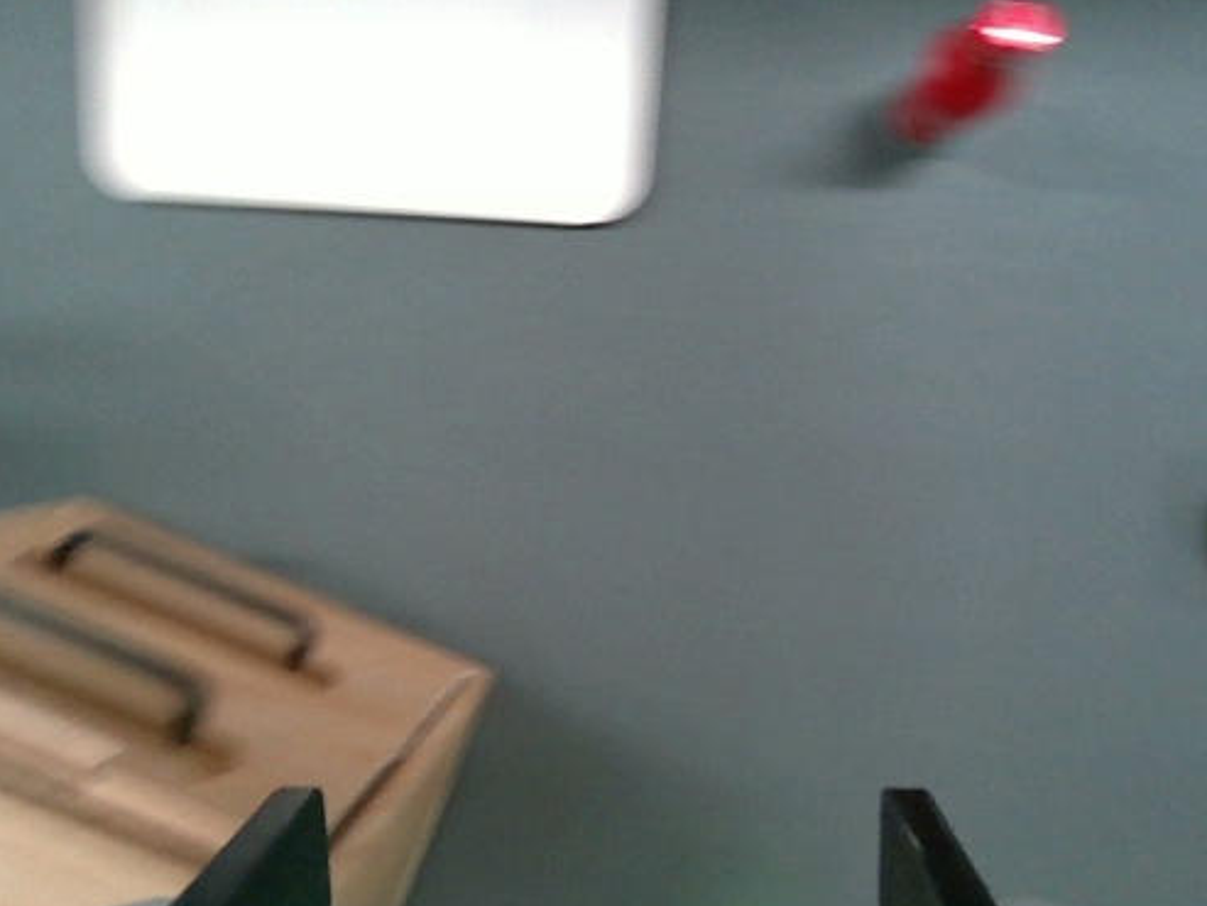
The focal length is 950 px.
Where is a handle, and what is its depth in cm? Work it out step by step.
Location: (111, 561)
Edge pixels: (61, 540), (312, 646)
Apparent size = sqrt((312 - 61)^2 + (646 - 540)^2) = 272 px
Actual size: about 17.7 cm
Depth = focal length * actual size / apparent size = 950 * 17.7 / 272 = 61.8 cm
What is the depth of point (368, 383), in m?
0.680
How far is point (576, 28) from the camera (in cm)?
64.3
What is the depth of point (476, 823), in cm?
72.3
